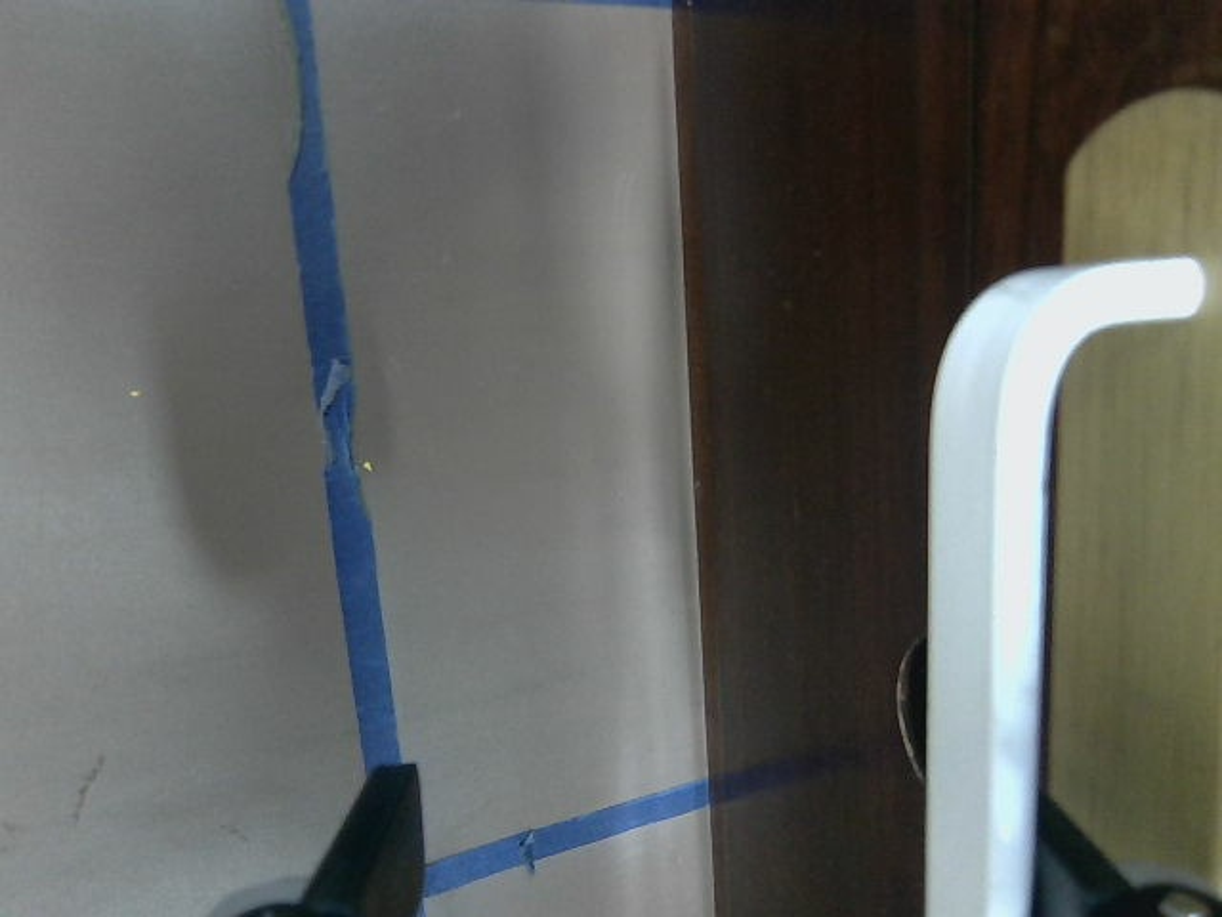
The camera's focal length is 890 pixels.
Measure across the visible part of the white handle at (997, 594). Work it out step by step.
Real size ≈ 9.0 cm
Edge pixels: (926, 846), (1089, 269)
Size in the image = √((1089 − 926)² + (846 − 269)²) = 600 px
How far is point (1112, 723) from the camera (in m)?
0.134
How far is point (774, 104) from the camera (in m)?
0.211
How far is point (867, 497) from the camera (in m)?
0.196
